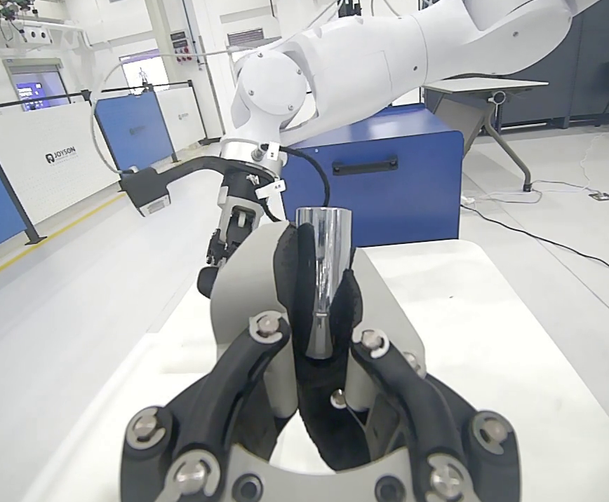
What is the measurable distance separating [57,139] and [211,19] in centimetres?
291.6

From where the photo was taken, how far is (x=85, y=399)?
1.284 metres

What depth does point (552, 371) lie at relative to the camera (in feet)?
1.232

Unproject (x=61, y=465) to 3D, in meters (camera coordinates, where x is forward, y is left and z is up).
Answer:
(0.343, 0.257, -0.225)

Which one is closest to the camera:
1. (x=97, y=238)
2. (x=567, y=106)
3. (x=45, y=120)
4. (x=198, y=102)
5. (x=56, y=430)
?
(x=56, y=430)

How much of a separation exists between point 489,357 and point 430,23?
1.324 feet

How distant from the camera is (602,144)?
9.894 ft

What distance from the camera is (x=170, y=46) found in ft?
17.335

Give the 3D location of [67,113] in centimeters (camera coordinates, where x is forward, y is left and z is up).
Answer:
(352.8, 248.7, 143.6)

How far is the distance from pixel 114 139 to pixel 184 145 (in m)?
1.661

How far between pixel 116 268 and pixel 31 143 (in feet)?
6.201

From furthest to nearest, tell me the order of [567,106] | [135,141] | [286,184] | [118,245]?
1. [135,141]
2. [567,106]
3. [118,245]
4. [286,184]

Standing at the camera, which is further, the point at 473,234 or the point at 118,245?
the point at 118,245

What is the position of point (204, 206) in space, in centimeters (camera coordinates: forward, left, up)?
(315.1, 92.2, 41.1)

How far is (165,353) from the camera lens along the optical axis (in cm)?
48.9

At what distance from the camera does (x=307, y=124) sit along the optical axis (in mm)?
394

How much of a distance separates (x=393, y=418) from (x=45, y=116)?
4.309m

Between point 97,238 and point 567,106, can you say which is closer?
point 97,238

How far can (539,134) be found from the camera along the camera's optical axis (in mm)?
3598

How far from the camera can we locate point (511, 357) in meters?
0.405

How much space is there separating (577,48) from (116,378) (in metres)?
4.841

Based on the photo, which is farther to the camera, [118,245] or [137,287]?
[118,245]

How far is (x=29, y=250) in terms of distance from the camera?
114.35 inches
